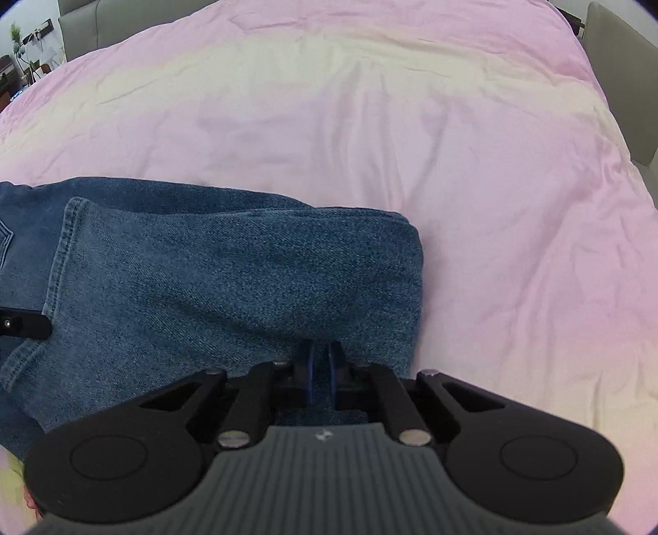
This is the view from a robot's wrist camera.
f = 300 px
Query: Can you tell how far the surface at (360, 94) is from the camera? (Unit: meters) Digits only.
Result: 0.282
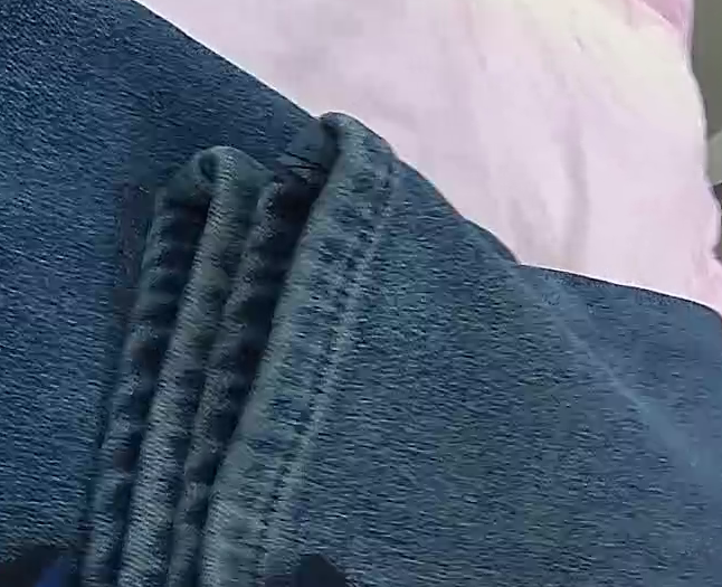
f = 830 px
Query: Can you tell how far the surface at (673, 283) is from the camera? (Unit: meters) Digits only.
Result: 0.521
